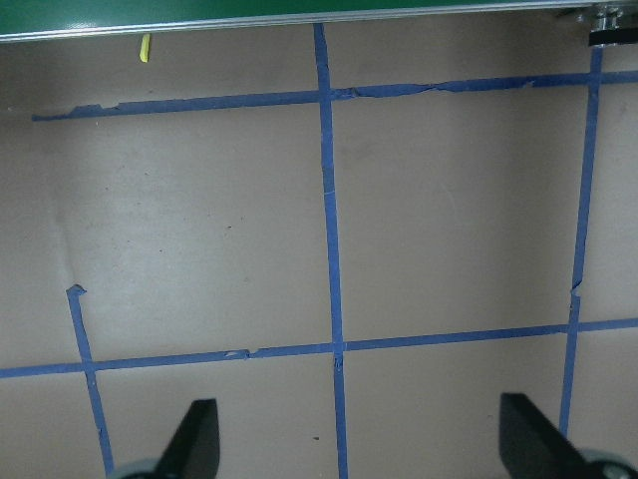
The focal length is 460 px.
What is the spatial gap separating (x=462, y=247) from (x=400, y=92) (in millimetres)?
155

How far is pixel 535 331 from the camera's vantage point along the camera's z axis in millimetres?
466

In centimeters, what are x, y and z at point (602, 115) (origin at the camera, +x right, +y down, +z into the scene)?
(25.0, -11.1, 41.1)

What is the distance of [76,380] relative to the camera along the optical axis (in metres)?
0.454

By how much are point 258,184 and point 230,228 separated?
0.048 metres

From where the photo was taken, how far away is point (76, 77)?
1.249 feet

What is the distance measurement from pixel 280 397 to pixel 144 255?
19.6cm

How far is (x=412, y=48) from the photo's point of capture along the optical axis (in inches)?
15.28

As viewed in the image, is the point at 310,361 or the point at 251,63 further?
the point at 310,361

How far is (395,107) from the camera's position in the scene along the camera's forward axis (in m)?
0.400

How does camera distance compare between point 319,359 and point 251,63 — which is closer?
point 251,63

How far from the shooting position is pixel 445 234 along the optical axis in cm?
43.3

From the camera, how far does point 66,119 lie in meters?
0.389

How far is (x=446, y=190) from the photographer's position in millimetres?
422

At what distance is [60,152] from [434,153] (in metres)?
0.326

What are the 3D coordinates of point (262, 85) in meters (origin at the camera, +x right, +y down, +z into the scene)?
(-0.051, -0.130, 0.390)

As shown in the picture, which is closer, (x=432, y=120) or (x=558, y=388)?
(x=432, y=120)

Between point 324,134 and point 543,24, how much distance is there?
206mm

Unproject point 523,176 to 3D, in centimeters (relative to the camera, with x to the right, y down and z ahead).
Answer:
(18.4, -5.7, 42.2)

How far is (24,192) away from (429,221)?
1.189 ft

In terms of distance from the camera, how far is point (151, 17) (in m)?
0.304
